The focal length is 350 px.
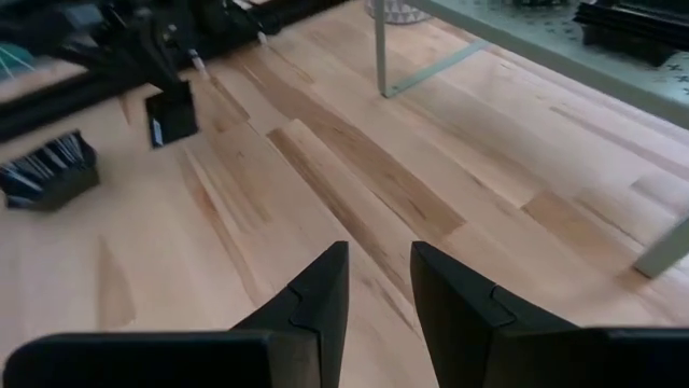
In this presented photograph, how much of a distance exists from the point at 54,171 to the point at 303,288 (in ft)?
1.381

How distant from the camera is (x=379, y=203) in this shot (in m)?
0.328

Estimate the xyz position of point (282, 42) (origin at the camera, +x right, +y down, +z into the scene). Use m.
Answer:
(-0.104, -0.236, 0.542)

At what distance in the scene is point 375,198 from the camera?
0.333 metres

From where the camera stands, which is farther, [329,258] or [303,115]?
[303,115]

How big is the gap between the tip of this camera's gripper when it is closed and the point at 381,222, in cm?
20.7

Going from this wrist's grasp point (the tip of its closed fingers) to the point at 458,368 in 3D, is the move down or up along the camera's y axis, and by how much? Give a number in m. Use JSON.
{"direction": "down", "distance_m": 0.017}

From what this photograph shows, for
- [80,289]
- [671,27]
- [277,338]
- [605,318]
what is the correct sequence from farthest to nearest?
[80,289]
[605,318]
[671,27]
[277,338]

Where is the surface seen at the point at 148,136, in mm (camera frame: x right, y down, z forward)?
(-250, -72, 430)

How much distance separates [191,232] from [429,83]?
0.324m

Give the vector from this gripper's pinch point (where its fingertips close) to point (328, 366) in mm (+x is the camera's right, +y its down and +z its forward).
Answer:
(-15, 16, -40)

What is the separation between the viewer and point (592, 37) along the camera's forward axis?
21.9 centimetres

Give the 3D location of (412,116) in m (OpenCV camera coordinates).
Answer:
(0.073, -0.088, 0.400)

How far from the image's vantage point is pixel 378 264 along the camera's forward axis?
28.9cm

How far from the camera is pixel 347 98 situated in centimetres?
43.4

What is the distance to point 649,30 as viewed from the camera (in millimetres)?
189

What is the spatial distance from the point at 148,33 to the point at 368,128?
0.778 feet

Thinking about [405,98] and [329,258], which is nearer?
[329,258]

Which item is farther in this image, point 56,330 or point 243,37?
point 243,37

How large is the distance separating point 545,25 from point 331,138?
0.739 ft

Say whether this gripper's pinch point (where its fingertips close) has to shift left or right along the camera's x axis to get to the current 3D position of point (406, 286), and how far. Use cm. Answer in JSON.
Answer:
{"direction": "right", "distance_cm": 3.5}

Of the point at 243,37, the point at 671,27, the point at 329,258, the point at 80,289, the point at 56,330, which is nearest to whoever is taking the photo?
the point at 329,258

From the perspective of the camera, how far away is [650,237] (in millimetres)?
277

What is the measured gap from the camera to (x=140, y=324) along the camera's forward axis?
278mm

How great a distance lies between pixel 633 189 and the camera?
30.6cm

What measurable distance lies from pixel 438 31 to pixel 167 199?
433 millimetres

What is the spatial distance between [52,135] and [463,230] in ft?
1.722
